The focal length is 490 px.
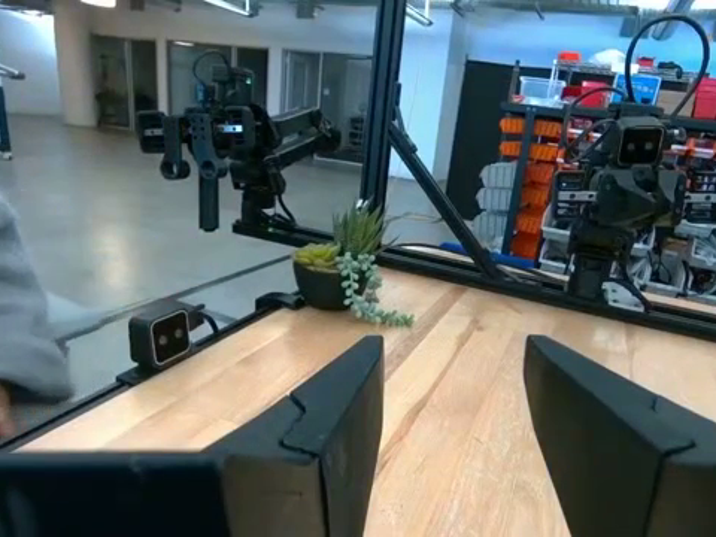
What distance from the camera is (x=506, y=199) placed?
2911 millimetres

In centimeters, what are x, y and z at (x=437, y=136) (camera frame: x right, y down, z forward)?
(87.1, -142.2, 515.2)

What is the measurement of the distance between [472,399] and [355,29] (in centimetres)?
520.2

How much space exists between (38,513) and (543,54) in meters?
5.446

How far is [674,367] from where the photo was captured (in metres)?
0.559

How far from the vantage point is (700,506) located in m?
0.047

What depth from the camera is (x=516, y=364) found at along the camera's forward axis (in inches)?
21.33

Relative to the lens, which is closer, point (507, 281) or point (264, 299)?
point (264, 299)

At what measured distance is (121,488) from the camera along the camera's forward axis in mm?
37

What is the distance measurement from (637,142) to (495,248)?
258.9 cm

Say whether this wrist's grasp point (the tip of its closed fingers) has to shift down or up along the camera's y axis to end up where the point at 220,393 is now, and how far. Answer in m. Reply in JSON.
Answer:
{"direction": "down", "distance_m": 0.094}

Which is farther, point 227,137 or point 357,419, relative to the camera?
point 227,137

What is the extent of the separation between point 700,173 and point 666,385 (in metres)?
1.989

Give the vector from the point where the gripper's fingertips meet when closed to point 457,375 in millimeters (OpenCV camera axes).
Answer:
(86, 95, 403)

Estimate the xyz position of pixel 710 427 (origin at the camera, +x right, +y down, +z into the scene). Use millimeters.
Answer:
(47, 21, 60)

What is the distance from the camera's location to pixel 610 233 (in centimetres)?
66.0

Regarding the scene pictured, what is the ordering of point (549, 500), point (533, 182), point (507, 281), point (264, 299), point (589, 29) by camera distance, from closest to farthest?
1. point (549, 500)
2. point (264, 299)
3. point (507, 281)
4. point (533, 182)
5. point (589, 29)

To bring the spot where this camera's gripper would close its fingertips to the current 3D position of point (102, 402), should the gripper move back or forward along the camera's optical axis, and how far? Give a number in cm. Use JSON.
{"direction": "forward", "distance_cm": 31.9}

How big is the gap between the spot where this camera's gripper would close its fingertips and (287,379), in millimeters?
394

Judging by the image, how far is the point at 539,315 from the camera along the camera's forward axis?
69.6cm

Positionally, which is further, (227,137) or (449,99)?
(449,99)

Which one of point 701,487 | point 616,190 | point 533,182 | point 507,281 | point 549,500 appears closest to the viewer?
point 701,487

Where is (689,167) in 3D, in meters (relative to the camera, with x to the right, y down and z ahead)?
(1.517, -0.461, 2.055)

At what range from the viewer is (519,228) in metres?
2.879

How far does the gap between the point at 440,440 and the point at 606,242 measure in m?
0.439

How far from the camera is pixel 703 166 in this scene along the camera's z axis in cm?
202.2

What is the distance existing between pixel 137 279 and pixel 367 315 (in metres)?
2.668
